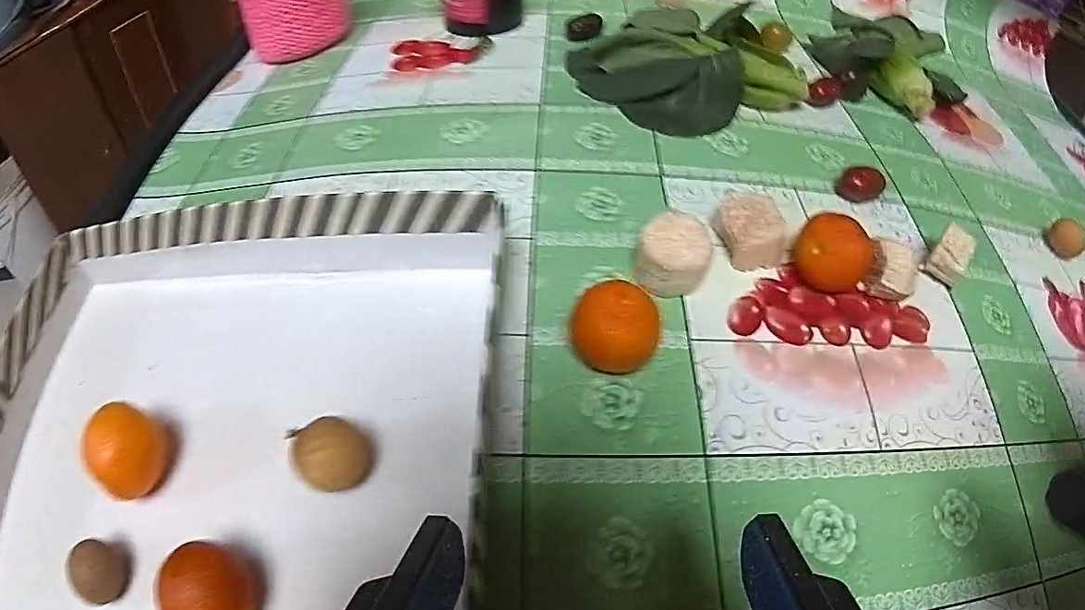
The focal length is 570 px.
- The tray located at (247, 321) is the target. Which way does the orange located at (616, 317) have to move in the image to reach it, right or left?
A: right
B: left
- B
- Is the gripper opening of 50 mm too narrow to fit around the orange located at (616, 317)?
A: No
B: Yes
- A
